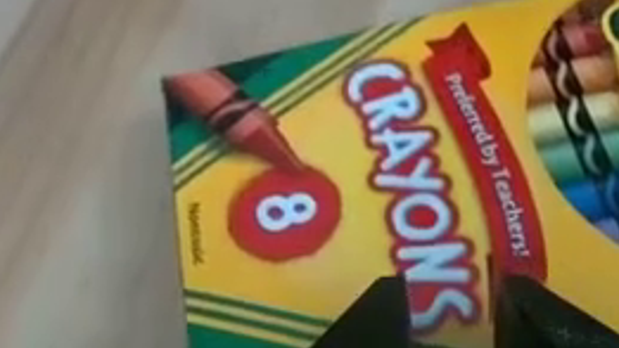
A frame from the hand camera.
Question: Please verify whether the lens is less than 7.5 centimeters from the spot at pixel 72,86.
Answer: No

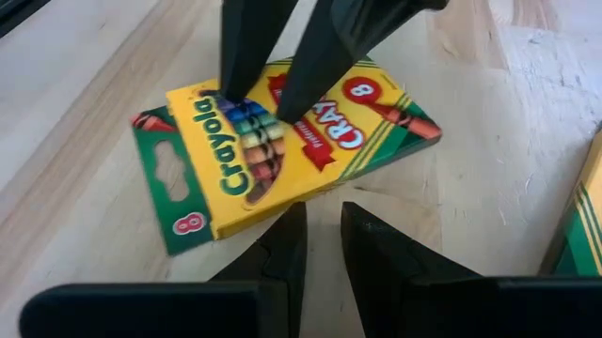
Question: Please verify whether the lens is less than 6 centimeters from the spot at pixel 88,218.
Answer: No

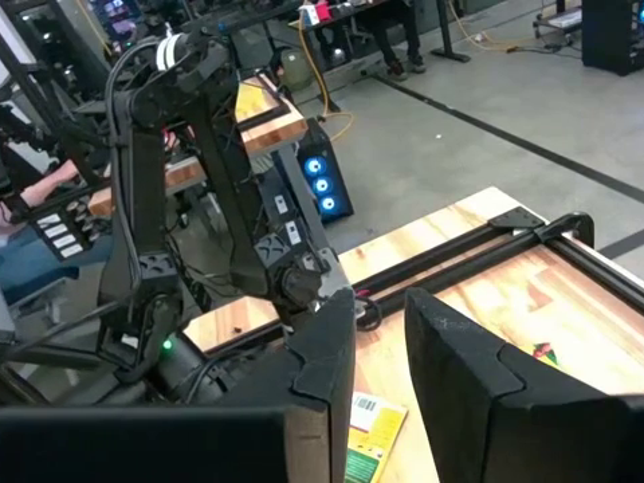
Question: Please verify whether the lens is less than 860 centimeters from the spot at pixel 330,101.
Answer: Yes

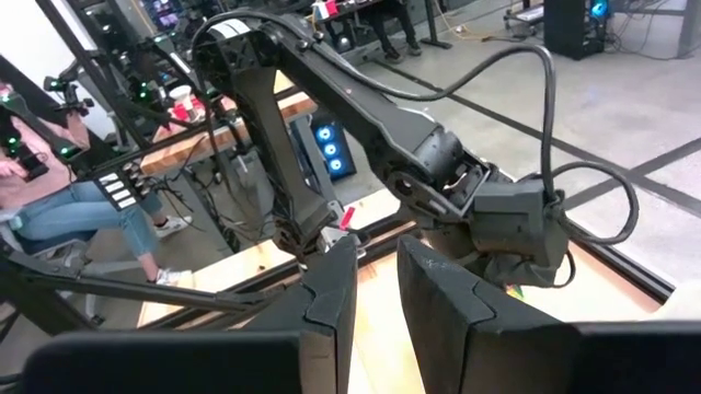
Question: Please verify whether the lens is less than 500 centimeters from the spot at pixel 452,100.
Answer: Yes

